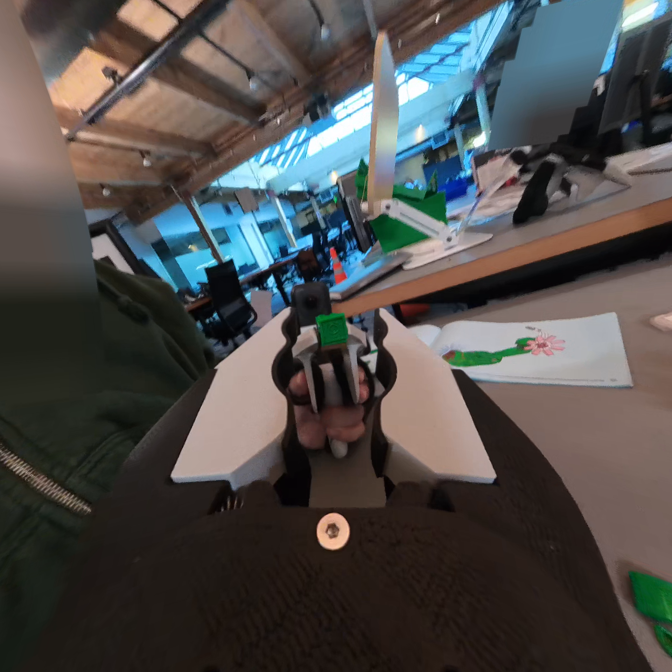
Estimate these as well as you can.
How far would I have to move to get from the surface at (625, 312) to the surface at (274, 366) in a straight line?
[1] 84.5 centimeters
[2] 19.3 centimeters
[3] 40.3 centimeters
3
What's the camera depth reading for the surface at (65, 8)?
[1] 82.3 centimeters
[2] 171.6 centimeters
2
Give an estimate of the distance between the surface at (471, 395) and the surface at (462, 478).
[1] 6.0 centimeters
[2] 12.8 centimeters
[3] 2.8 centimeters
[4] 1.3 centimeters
3
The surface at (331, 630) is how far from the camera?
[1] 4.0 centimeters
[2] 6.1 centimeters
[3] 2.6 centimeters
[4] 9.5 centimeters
1
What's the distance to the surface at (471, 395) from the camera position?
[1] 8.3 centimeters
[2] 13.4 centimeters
1
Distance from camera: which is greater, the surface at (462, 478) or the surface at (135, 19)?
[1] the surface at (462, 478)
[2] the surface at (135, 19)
2
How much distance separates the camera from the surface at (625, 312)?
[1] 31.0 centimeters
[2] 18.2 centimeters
1
